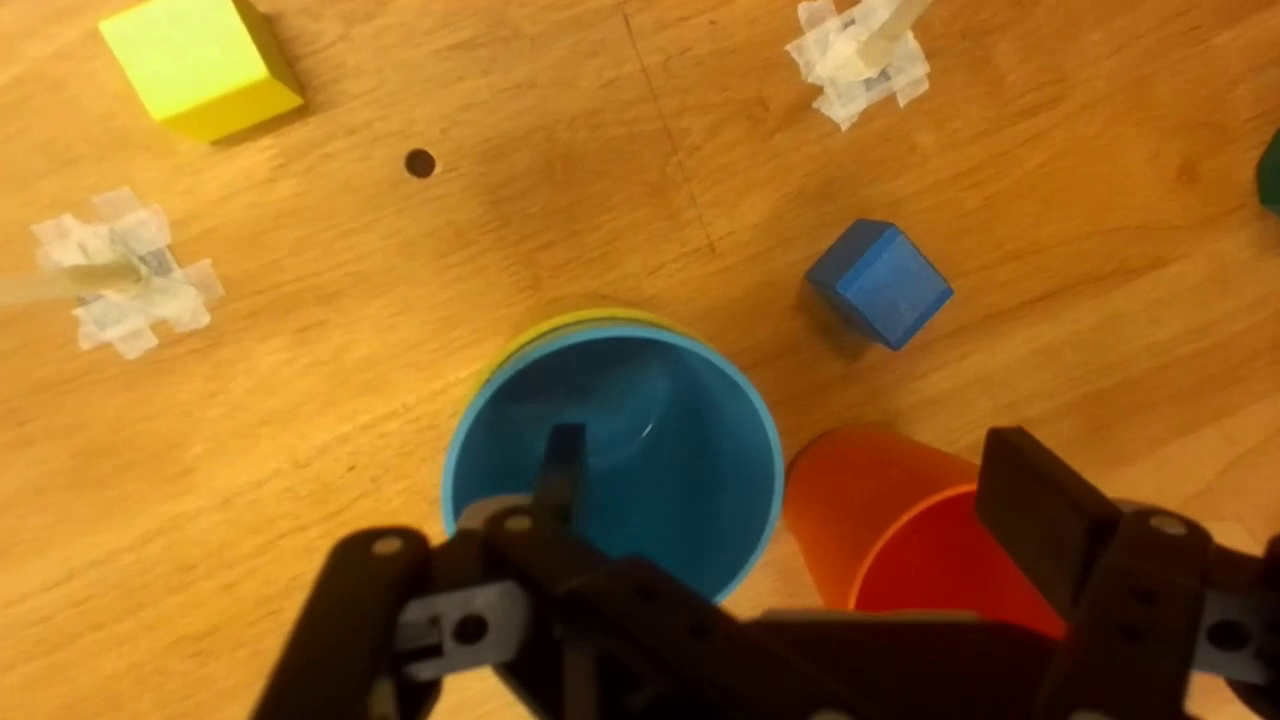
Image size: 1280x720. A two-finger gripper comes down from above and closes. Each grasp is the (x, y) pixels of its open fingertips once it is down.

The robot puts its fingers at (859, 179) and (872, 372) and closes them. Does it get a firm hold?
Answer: No

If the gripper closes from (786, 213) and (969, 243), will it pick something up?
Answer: No

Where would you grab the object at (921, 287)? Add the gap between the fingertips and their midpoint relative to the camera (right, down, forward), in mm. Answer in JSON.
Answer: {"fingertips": [[775, 211], [960, 325]], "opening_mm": 85, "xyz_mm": [82, -34, 264]}

